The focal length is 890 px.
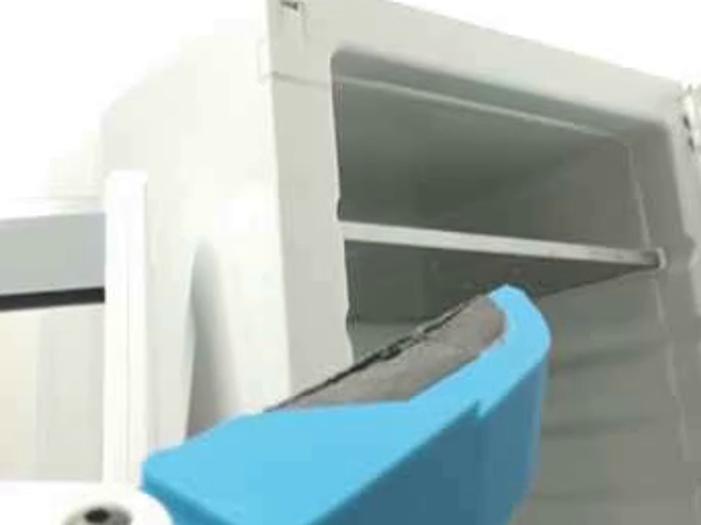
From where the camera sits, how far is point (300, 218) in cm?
37.6

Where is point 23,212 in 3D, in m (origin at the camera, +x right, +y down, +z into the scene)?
(-0.145, -0.023, 0.405)

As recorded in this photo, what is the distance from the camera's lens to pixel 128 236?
0.399 m

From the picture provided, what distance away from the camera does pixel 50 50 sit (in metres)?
0.870

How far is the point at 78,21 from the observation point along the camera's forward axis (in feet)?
2.865

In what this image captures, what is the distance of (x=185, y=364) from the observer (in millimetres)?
418

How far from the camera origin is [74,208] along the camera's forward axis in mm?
407

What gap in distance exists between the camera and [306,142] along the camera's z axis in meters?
0.385

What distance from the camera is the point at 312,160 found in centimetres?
38.4

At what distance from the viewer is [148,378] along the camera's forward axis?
1.230 ft
